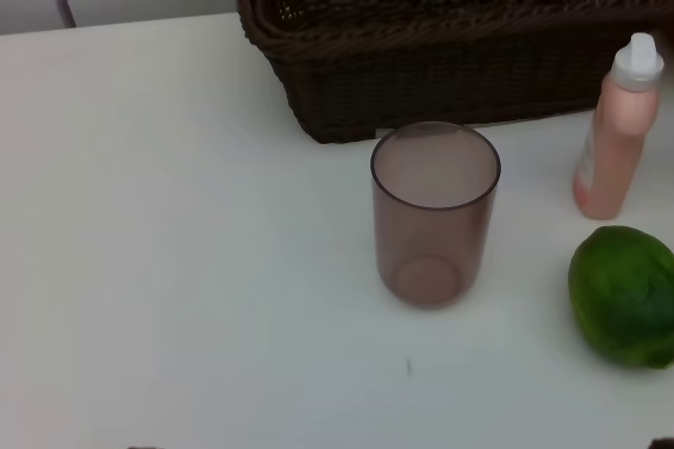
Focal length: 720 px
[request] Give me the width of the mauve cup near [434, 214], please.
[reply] approximately 6.7 cm
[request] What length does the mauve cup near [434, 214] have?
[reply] approximately 11.5 cm
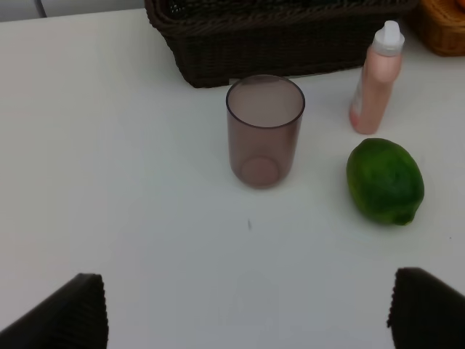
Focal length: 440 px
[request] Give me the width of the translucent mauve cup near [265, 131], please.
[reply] approximately 6.6 cm
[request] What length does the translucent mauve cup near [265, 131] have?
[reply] approximately 11.6 cm
